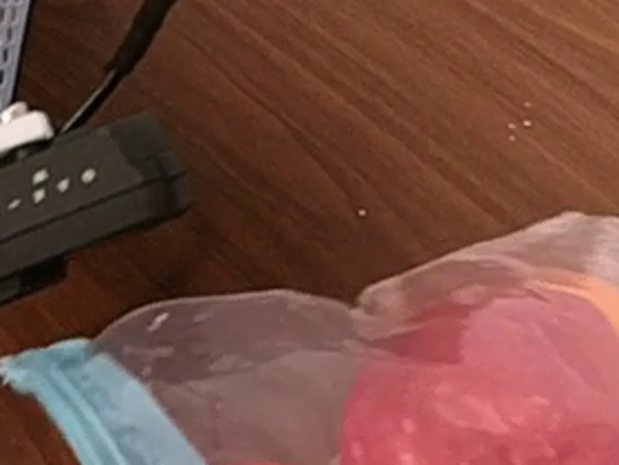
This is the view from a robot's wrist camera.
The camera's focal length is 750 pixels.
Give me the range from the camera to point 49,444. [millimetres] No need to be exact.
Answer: about 295 mm
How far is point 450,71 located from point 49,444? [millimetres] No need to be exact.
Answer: about 268 mm
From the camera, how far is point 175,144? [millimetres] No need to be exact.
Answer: about 363 mm
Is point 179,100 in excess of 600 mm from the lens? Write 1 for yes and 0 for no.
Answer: 0
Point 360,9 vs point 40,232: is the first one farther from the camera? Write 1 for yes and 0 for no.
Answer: 1
